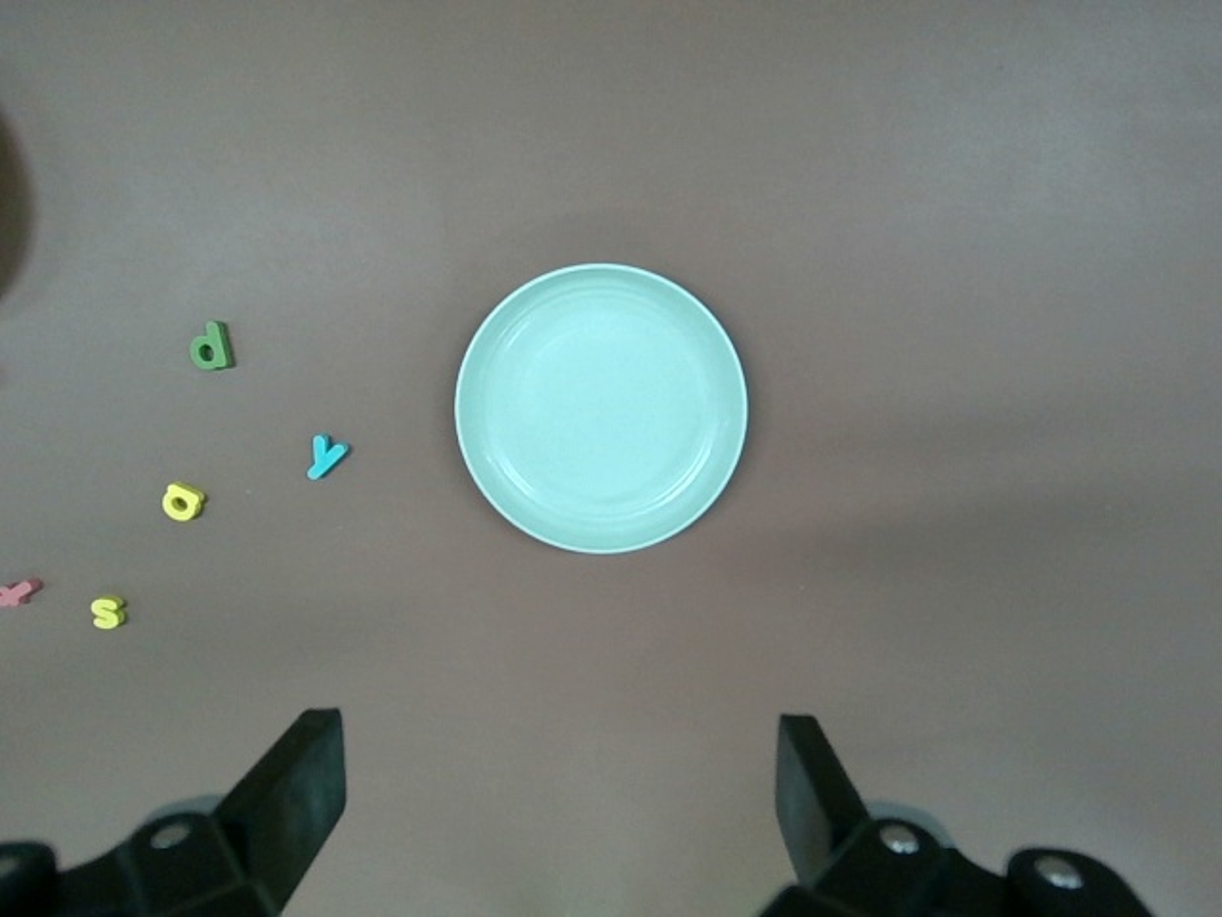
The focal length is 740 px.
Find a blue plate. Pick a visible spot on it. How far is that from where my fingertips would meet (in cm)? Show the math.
Where the fingertips would meet: at (567, 730), depth ≈ 16.4 cm
Blue plate: at (600, 402), depth ≈ 52.3 cm
Forward = object depth - fingertip depth = 52.3 - 16.4 = 35.9 cm
Right of the fingertips ≈ 0.0 cm
Down from the fingertips ≈ -10.2 cm
Total distance = √(forward² + right² + down²) = √(35.9² + 0.0² + (-10.2)²) = 37.3 cm
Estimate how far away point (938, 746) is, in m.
0.582
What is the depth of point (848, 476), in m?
0.536
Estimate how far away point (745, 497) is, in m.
0.540
